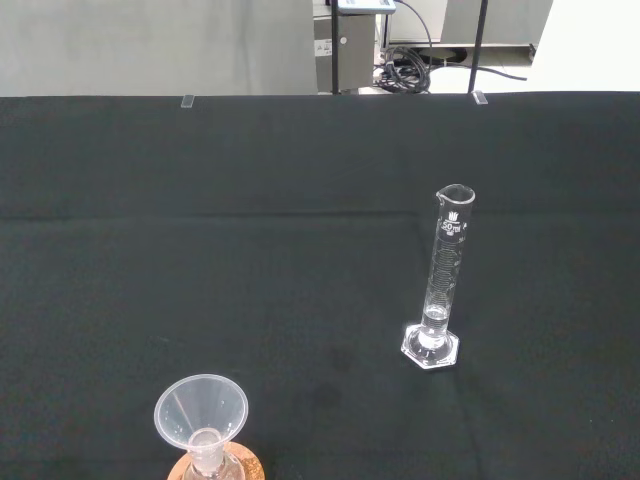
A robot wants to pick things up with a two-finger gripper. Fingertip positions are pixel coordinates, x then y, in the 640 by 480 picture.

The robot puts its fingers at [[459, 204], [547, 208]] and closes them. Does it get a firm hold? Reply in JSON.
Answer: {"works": false, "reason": "finger_hits_object"}

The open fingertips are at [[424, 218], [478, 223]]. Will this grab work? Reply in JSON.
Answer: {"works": true}

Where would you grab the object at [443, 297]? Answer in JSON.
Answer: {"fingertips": [[434, 206], [473, 234]]}

